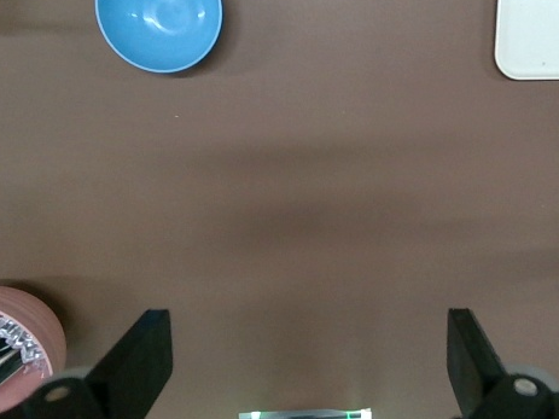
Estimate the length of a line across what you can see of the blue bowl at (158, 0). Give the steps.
Physical size ≈ 13.1 cm
Edge pixels: (95, 7), (221, 7)
Size in the image = 221 − 95 = 126 px
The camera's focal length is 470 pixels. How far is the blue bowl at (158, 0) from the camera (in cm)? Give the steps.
Depth = focal length × physical size / size in the image = 470 × 13.1 / 126 = 48.9 cm
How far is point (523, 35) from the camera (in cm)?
56.9
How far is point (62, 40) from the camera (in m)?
0.55
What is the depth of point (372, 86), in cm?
57.6
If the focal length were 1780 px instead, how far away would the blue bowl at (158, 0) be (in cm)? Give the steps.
Depth = focal length × physical size / size in the image = 1780 × 13.1 / 126 = 185.1 cm
